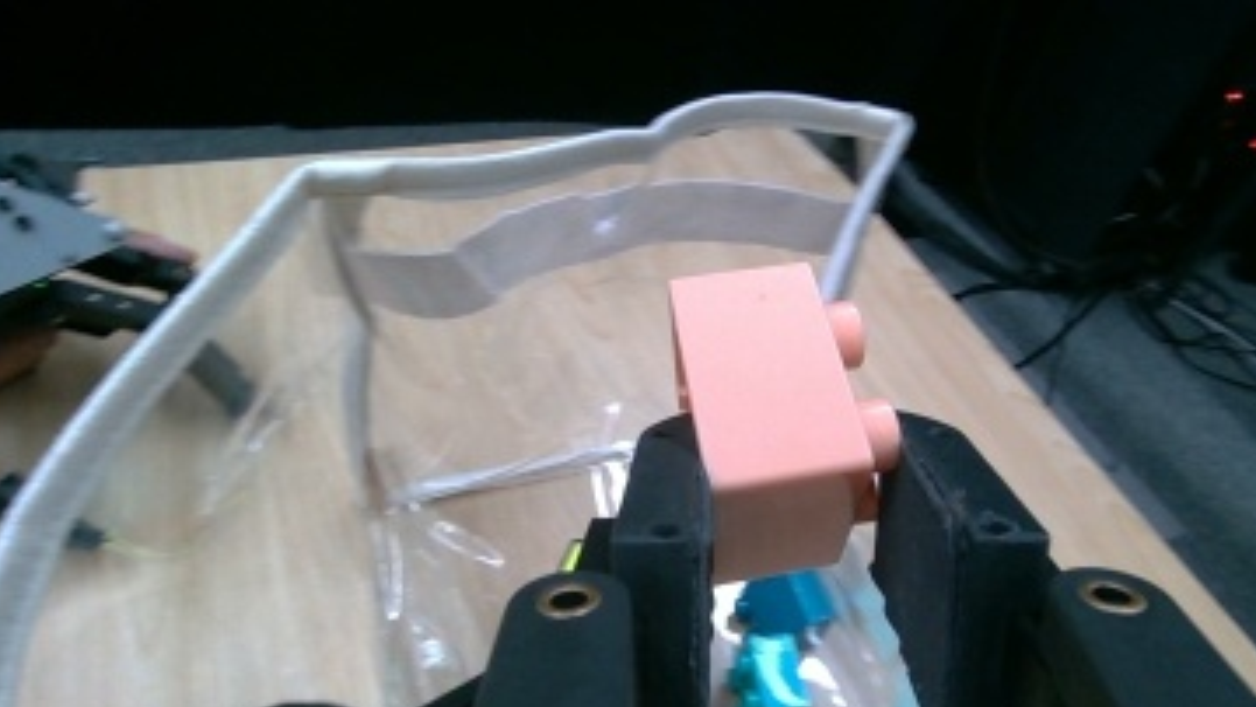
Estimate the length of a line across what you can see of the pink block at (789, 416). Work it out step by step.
Real size: about 4.1 cm
Edges: (760, 270), (819, 565)
Size in pixels = sqrt((819 - 760)^2 + (565 - 270)^2) = 301 px
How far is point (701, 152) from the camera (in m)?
0.58
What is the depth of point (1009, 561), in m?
0.07
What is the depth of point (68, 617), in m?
0.29
